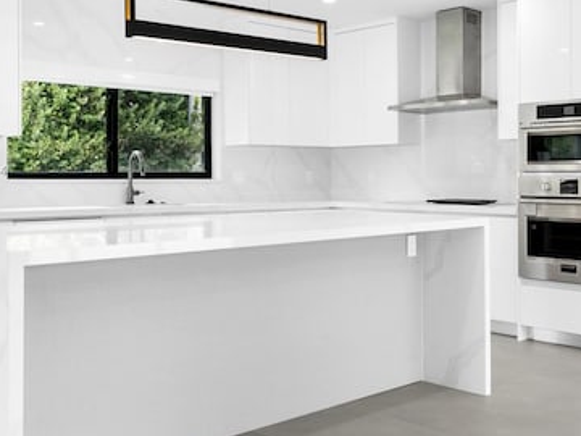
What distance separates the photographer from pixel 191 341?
310 centimetres

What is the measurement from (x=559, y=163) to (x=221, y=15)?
101 inches

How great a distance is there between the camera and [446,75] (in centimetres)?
582

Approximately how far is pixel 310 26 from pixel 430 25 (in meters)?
2.87

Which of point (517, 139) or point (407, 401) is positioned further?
point (517, 139)

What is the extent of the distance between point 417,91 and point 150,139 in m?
2.27

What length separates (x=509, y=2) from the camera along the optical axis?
5.26 metres

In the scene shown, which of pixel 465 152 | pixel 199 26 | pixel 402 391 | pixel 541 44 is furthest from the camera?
pixel 465 152

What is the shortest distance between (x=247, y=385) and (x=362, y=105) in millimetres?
3712

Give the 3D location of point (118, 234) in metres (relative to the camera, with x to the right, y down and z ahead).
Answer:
(-0.61, 0.06, 2.70)

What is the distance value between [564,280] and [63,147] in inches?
146

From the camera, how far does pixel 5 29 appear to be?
4.76 metres

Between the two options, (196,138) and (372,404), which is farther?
(196,138)

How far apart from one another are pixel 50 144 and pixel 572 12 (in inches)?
150

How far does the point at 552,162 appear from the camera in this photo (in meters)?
4.84

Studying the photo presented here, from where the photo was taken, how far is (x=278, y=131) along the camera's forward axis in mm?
6583

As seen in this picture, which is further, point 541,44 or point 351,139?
point 351,139

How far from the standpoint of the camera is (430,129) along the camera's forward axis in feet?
21.1

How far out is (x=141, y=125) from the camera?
20.3 feet

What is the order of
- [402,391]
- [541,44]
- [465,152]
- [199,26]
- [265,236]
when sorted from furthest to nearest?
[465,152] → [541,44] → [402,391] → [199,26] → [265,236]

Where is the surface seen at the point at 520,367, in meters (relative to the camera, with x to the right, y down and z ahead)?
(1.32, 0.85, 4.36)

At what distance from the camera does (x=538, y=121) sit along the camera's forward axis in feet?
16.1

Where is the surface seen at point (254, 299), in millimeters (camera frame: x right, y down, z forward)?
(-155, 349, 3296)
